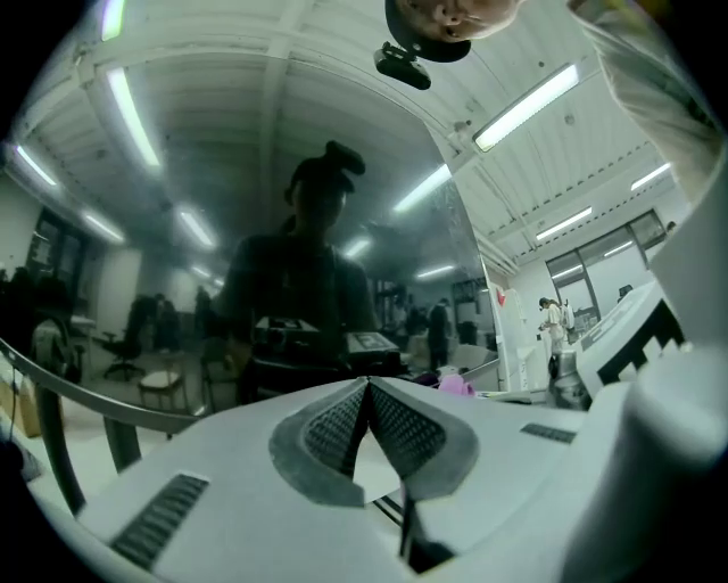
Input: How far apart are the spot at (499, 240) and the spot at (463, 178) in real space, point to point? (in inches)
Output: It's about 64.3in.
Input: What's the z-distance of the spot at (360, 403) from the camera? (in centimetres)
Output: I'd say 9.5cm.
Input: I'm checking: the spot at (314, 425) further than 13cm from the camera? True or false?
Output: False.
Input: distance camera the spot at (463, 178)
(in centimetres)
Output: Roughly 161.8cm.
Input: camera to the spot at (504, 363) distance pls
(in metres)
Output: About 0.981m from the camera.
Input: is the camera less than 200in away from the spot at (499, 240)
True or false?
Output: True.
